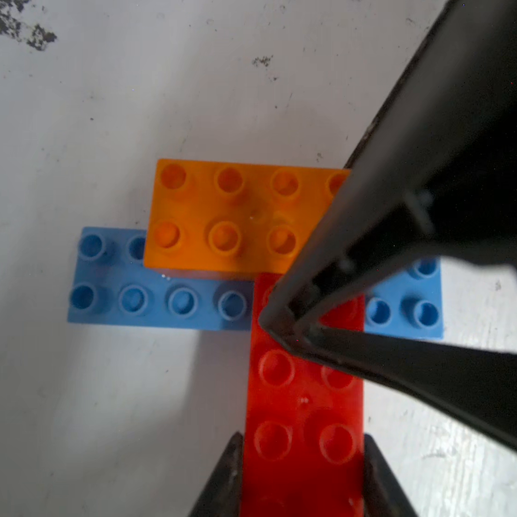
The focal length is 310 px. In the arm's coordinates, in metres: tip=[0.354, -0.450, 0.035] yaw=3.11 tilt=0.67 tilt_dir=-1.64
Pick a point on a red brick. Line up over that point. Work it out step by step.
Red brick: pixel (306, 394)
Going straight down, the gripper lands at: (300, 443)
Offset right in the picture: about 0.001 m
Offset up in the picture: about 0.015 m
Picture right, in the arm's axes = (cos(yaw), sin(yaw)) = (cos(3.11), sin(3.11)) = (-1.000, 0.032)
Picture up, in the arm's axes = (-sin(yaw), cos(yaw)) = (-0.032, -1.000)
Move = offset right * picture right + offset up * picture up = 0.001 * (-1.000, 0.032) + 0.015 * (-0.032, -1.000) = (-0.001, -0.015) m
Goal = tip + move = (0.354, -0.450) + (-0.001, -0.015) = (0.353, -0.465) m
Length of the move = sqrt((-0.001)^2 + (-0.015)^2) = 0.015 m
Lined up before the move (within 0.02 m)? 0.015 < 0.02, so yes
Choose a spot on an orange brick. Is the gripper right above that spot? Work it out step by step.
Orange brick: pixel (229, 213)
Going straight down, the gripper lands at: (300, 443)
Offset right in the picture: about -0.022 m
Offset up in the picture: about 0.063 m
Picture right, in the arm's axes = (cos(yaw), sin(yaw)) = (cos(3.11), sin(3.11)) = (-1.000, 0.032)
Picture up, in the arm's axes = (-sin(yaw), cos(yaw)) = (-0.032, -1.000)
Move = offset right * picture right + offset up * picture up = -0.022 * (-1.000, 0.032) + 0.063 * (-0.032, -1.000) = (0.020, -0.064) m
Goal = tip + move = (0.354, -0.450) + (0.020, -0.064) = (0.374, -0.514) m
Length of the move = sqrt(0.020^2 + (-0.064)^2) = 0.067 m
Lined up (within 0.02 m)? 0.067 >= 0.02, so no
